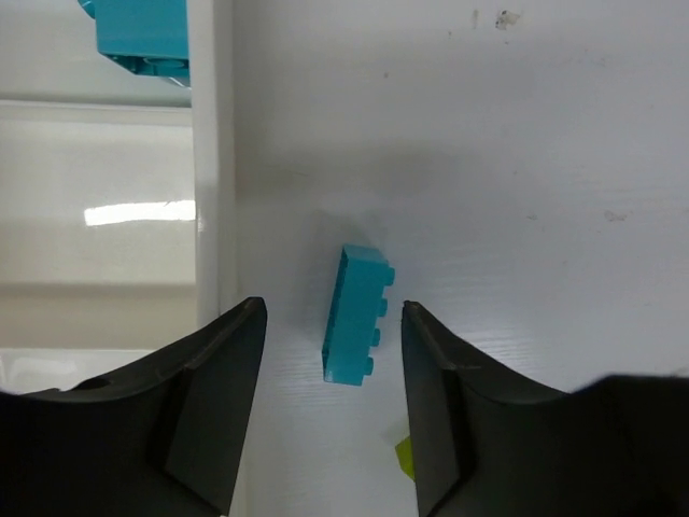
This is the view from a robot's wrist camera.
(1) Depth reading at the point at (58, 116)?
Solution: ~19.5 centimetres
(2) Depth estimate for the point at (4, 270), please.
Solution: ~21.0 centimetres
(3) Please tell me the depth of the point at (648, 210) as seen from the camera.
Solution: ~23.1 centimetres
(4) From the camera, how far is the point at (137, 415)?
Solution: ~6.4 centimetres
(5) the point at (215, 479) vs the point at (266, 42), which is further away
Solution: The point at (266, 42)
(6) Quick one: depth of the point at (99, 79)?
Solution: ~19.2 centimetres
(7) Estimate the true distance between the point at (215, 479) and the point at (99, 79).
Solution: ~18.3 centimetres
